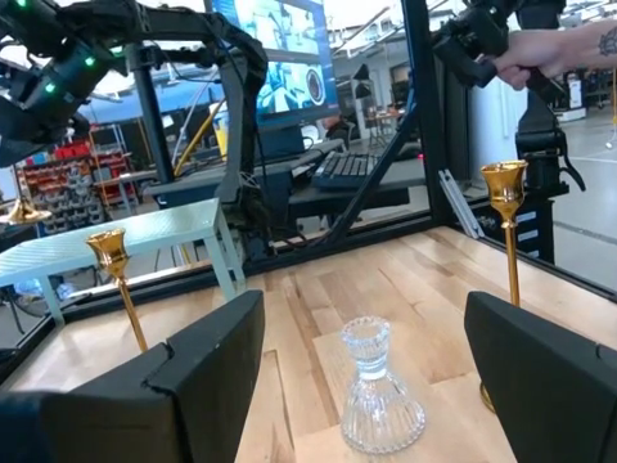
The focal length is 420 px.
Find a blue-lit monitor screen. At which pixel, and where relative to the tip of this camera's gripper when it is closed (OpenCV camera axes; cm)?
(288, 58), offset (-6.3, -44.2, 91.1)

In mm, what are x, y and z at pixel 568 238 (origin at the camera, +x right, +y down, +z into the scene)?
(1544, 42, 2378)

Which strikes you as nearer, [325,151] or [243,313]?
[243,313]

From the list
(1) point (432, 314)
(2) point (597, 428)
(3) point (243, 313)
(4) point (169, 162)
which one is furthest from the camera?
(4) point (169, 162)

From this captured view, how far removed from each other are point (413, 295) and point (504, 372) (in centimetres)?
46.4

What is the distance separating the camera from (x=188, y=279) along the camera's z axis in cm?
72.4

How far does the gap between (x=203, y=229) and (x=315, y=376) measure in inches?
8.13

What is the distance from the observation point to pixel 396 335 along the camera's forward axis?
45.5cm

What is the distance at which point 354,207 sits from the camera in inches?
31.44

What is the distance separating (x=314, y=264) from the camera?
2.336 ft

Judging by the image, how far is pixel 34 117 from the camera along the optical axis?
536 millimetres

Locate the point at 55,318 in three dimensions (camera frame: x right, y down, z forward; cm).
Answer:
(-40.1, 13.8, 67.6)

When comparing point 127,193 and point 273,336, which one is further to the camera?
point 127,193

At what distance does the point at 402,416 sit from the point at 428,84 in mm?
587

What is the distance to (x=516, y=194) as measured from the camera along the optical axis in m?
0.283

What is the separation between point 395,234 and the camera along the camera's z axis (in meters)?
0.762

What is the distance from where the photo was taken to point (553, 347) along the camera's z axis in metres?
0.071

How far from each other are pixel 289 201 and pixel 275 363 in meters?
0.546
